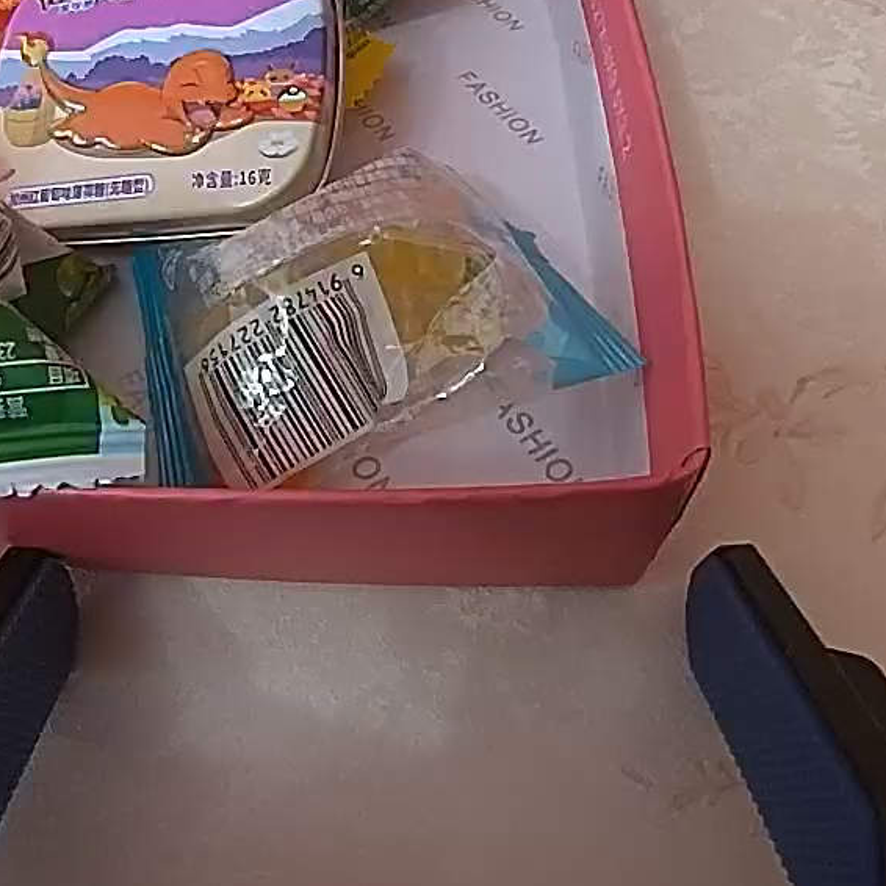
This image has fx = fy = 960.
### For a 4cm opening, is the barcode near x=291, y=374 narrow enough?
yes

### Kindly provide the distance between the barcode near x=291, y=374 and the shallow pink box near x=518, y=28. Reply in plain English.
Around 10cm, point to point.

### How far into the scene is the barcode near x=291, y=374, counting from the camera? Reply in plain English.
Roughly 12cm.

